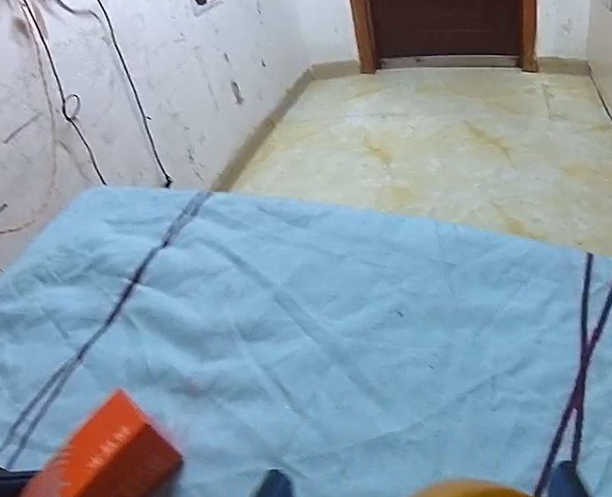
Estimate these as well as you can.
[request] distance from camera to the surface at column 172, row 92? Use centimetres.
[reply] 150.4
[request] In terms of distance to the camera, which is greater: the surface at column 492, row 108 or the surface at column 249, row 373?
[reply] surface at column 492, row 108
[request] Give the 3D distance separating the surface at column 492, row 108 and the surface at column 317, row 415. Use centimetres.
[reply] 204.8
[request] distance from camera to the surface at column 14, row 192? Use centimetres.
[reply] 95.6
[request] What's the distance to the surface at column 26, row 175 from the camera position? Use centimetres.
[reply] 98.8
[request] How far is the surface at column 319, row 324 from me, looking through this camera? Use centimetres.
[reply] 17.9
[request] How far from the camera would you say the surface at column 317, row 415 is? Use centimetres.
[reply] 15.0
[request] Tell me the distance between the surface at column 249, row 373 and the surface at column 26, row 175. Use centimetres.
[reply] 106.1
